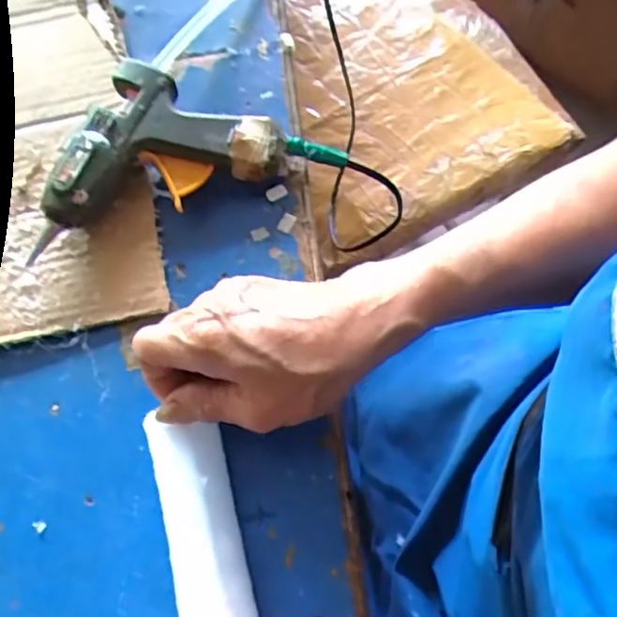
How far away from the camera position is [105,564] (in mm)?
289

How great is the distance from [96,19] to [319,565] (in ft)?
1.256

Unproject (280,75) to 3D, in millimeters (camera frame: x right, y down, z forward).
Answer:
(-18, -154, 392)

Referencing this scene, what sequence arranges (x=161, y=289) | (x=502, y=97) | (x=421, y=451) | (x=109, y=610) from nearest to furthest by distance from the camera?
(x=109, y=610)
(x=161, y=289)
(x=421, y=451)
(x=502, y=97)

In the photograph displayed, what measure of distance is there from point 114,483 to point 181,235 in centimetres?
14.1

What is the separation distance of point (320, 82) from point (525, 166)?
0.239m

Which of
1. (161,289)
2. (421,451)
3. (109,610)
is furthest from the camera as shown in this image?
(421,451)

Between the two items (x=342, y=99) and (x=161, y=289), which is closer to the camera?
(x=161, y=289)

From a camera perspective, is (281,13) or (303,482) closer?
(303,482)

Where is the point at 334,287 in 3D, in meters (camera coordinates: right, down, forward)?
(0.012, -0.010, 0.282)

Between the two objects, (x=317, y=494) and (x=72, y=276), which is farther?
(x=72, y=276)

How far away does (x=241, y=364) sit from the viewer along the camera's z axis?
9.83 inches

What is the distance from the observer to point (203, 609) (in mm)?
261

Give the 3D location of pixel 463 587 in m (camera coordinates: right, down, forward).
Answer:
(0.086, 0.155, 0.330)

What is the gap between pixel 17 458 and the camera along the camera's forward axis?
1.029 feet

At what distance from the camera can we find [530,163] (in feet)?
1.931

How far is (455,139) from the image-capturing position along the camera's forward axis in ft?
2.017

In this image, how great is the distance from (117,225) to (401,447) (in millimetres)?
234

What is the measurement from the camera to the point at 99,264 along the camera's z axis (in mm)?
343

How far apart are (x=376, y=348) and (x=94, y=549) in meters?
0.173

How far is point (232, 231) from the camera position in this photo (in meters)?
0.349

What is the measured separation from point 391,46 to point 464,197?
8.02 inches

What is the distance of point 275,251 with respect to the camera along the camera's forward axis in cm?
34.4
